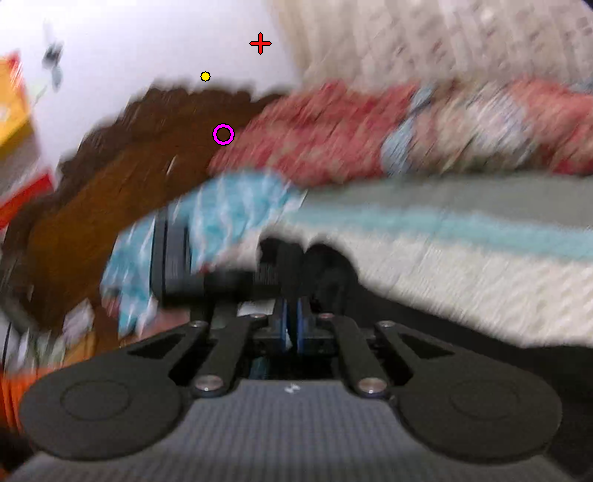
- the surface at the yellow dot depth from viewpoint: 119 cm
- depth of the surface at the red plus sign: 129 cm
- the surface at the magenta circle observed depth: 116 cm
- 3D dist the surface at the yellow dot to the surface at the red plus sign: 40 cm
